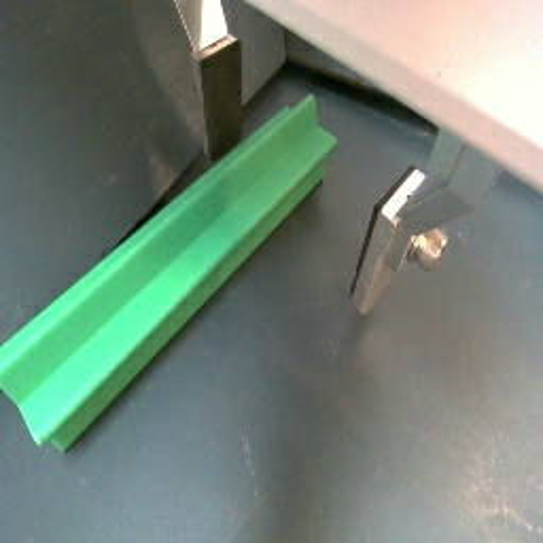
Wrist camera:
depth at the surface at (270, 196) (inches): 6
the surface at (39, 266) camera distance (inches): 5
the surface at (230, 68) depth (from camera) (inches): 6
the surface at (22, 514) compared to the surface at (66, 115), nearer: surface at (22, 514)
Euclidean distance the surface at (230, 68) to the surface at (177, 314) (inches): 3
